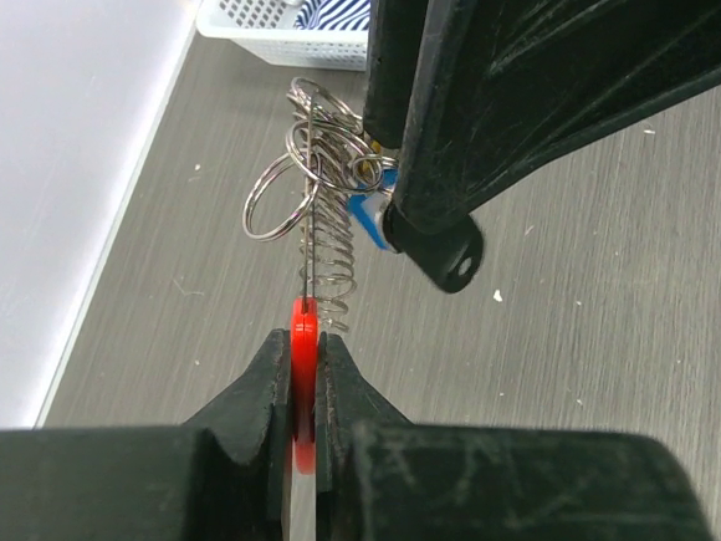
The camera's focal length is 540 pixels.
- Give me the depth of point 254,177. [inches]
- about 25.0 in
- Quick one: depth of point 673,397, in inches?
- about 15.6 in
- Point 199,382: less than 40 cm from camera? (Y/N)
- N
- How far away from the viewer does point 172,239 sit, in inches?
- about 25.8 in
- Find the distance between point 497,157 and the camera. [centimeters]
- about 10.8 cm
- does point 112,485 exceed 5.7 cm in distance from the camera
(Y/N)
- N
